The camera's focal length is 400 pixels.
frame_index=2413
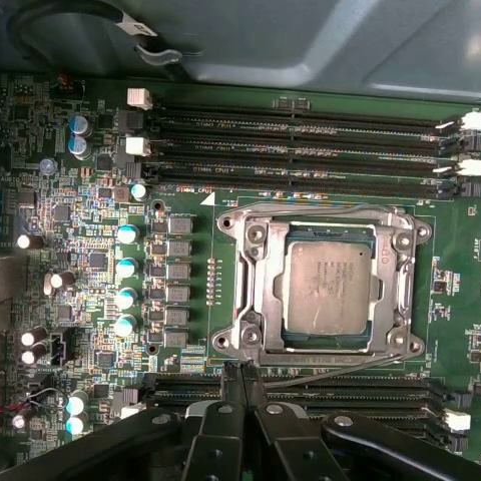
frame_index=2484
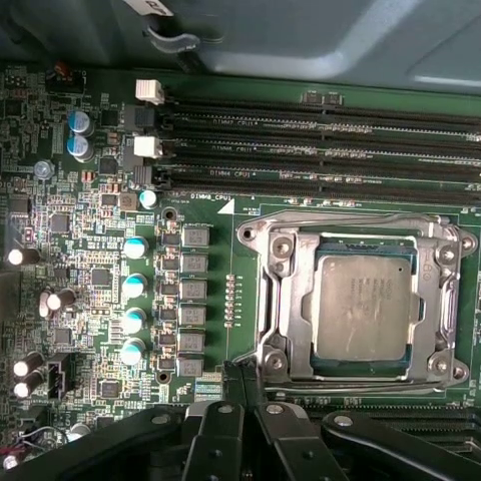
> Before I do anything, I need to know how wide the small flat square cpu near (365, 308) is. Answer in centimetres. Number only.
4.1
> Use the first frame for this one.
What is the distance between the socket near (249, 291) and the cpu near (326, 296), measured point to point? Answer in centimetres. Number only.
3.6
